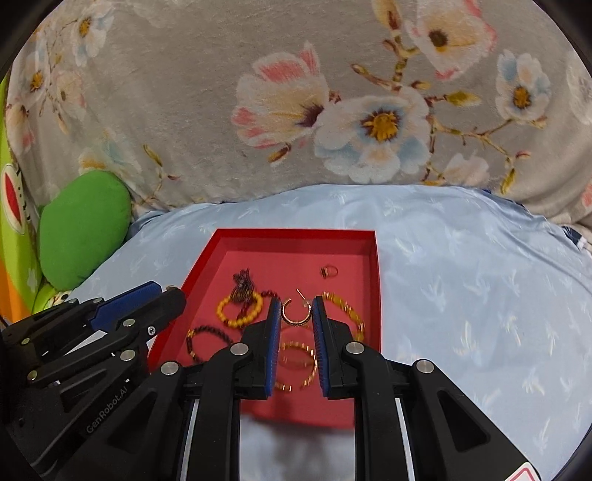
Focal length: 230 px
A string stretched from the surface at column 446, row 86 to the surface at column 280, row 369 would measure 47 cm.
The nearer to the camera, of the surface at column 259, row 105 and the surface at column 128, row 233, is the surface at column 259, row 105.
Seen from the camera, the surface at column 342, row 435 lies at a depth of 16 cm.
